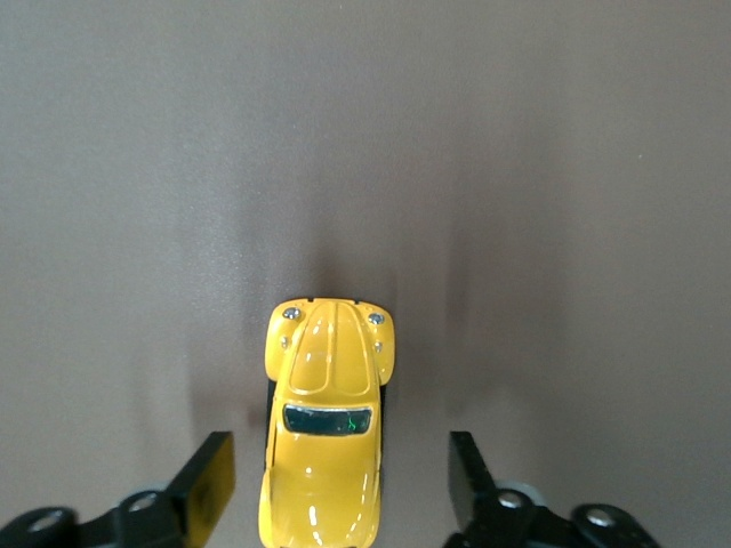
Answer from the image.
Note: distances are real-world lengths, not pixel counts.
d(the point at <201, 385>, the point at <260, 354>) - 2.6 cm
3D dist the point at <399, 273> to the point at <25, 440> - 15.8 cm
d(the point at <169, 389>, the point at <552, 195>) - 17.1 cm
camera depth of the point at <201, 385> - 17.3 cm
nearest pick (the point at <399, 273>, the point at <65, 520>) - the point at <65, 520>
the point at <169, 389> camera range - 17.2 cm
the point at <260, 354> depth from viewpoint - 17.4 cm
